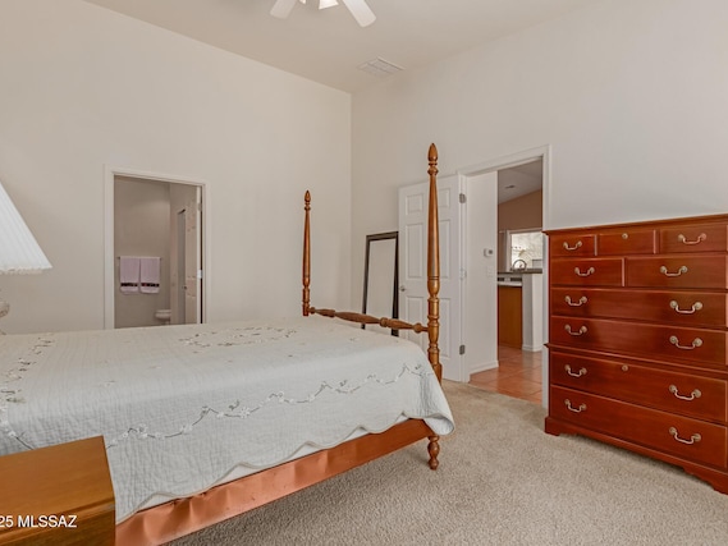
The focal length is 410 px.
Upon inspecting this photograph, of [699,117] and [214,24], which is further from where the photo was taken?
[214,24]

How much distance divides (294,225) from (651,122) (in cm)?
347

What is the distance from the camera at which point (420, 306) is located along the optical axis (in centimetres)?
436

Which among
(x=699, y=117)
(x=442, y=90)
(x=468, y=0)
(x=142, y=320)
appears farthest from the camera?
(x=142, y=320)

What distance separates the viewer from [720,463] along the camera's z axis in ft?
6.59

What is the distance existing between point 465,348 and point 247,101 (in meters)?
3.46

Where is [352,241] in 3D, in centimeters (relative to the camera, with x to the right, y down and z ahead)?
(-15, -41, 528)

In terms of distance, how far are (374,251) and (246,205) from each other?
5.16 feet

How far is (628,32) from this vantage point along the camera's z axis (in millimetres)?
2840

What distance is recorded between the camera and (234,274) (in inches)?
170

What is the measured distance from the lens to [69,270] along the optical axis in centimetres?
344

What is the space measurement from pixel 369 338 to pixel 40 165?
10.1 ft

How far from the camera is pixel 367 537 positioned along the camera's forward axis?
1.71 m

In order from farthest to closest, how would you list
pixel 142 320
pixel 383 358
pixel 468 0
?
pixel 142 320 → pixel 468 0 → pixel 383 358

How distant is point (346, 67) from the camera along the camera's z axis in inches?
176

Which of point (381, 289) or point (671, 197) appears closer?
point (671, 197)

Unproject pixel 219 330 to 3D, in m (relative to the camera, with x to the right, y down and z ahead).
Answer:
(-0.88, 0.35, 2.52)

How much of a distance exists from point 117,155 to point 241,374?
119 inches

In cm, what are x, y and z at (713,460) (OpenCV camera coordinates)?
(180, 97, 203)

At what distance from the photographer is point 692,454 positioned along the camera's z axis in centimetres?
211

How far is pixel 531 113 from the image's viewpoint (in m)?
3.43

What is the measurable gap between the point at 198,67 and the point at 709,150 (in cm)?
428

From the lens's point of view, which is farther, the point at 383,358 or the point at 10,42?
the point at 10,42
